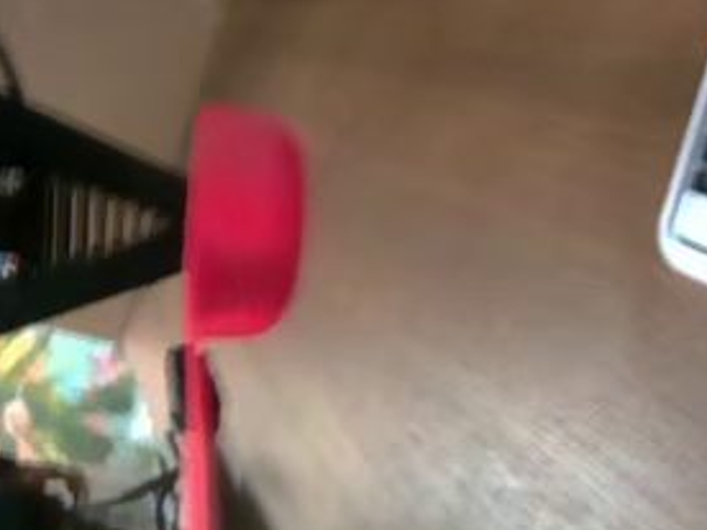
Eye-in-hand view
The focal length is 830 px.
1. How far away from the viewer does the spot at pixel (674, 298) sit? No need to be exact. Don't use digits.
twenty-four centimetres
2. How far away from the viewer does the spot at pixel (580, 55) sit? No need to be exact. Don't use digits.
thirty-one centimetres
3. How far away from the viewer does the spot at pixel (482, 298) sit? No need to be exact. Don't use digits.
thirty-three centimetres
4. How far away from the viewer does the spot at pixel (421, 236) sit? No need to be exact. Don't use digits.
thirty-eight centimetres
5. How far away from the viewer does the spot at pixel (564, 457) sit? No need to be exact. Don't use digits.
twenty-seven centimetres
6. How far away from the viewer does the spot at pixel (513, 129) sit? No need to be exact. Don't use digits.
thirty-four centimetres
